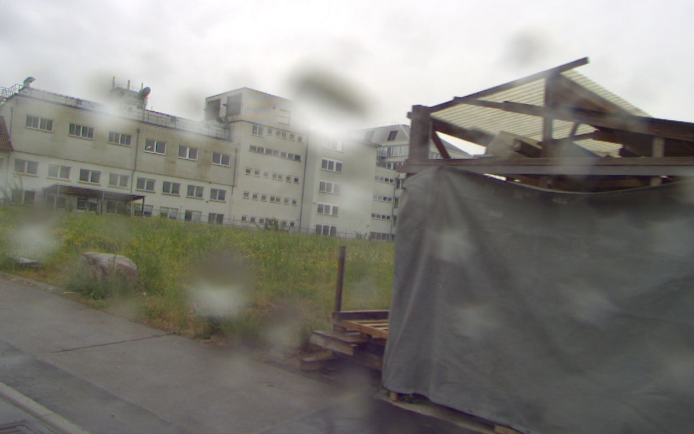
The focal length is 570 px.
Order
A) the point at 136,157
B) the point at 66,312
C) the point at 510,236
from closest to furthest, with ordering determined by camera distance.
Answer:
the point at 510,236
the point at 66,312
the point at 136,157

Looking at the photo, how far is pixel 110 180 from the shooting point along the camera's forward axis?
7750 centimetres

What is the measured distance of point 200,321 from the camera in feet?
22.0

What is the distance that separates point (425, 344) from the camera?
488 centimetres

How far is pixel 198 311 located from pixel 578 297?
4498 mm

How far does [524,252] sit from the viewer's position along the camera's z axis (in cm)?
440

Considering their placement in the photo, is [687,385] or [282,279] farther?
[282,279]

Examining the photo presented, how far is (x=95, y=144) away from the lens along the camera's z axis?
6566cm

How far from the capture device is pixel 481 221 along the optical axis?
460 cm

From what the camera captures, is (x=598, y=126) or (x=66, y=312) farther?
(x=66, y=312)

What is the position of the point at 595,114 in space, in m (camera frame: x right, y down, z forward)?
(1.99, -0.78, 4.79)

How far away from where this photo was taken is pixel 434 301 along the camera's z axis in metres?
4.85

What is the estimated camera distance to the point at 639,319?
391 cm

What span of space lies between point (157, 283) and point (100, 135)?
6361 centimetres

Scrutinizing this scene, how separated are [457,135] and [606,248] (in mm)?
1883

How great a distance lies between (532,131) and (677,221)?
1.99 metres

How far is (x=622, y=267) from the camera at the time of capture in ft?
13.2

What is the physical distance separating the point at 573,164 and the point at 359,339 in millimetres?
2612

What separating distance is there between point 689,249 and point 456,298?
163 centimetres

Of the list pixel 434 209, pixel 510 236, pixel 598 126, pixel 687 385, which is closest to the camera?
pixel 687 385

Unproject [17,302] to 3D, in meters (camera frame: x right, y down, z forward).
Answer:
(-4.51, 1.12, 7.47)

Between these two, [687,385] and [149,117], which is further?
[149,117]

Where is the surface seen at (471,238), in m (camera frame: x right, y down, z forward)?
(0.99, 0.17, 4.68)
